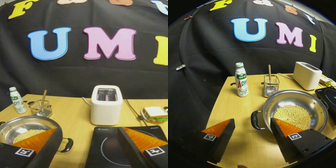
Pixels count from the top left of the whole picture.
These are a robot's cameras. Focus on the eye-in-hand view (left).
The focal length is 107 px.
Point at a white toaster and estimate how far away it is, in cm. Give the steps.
Location: (105, 105)
Endpoints: (90, 105), (122, 105)
Span in the image = 122 − 90 = 32 px
Actual span ≈ 11.7 cm
Depth = focal length × actual span / span in the image = 107 × 11.7 / 32 = 39.1 cm
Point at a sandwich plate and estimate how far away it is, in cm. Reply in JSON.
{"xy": [155, 113], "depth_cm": 41.9}
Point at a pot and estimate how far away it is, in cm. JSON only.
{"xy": [15, 128], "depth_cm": 32.4}
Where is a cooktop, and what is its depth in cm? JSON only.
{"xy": [106, 162], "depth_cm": 22.8}
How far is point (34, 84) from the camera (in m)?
0.776
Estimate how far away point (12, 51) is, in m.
0.623
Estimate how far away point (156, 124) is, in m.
0.405
